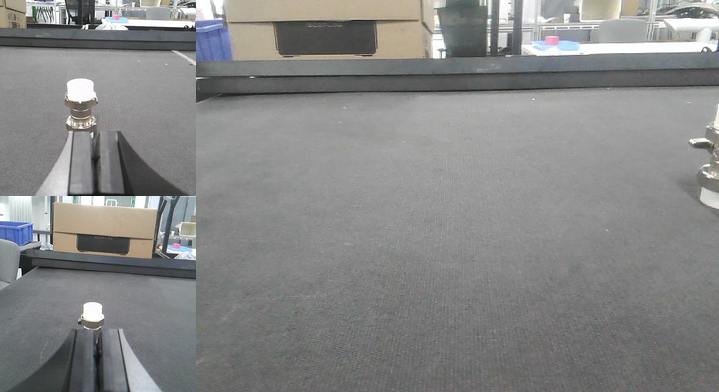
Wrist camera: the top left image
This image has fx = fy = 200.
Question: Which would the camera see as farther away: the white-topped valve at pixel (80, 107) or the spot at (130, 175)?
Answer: white-topped valve at pixel (80, 107)

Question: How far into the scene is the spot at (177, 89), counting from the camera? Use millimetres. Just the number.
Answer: 534

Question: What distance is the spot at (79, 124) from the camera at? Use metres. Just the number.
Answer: 0.31

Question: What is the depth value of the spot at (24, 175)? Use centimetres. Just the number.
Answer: 26

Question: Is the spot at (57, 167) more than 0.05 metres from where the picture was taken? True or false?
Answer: True.

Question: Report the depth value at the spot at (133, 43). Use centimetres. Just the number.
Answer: 92

